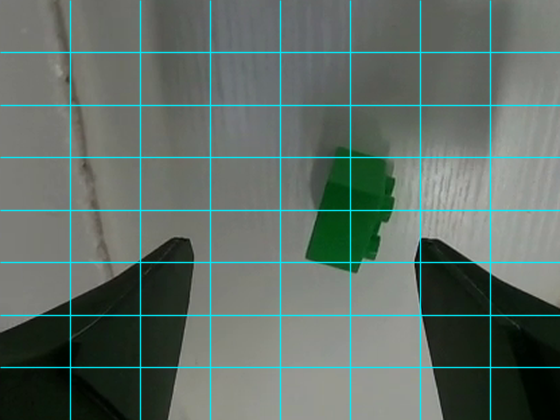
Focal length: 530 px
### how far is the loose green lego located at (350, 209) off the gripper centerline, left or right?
right: 15 mm

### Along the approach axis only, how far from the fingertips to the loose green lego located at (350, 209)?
23 mm

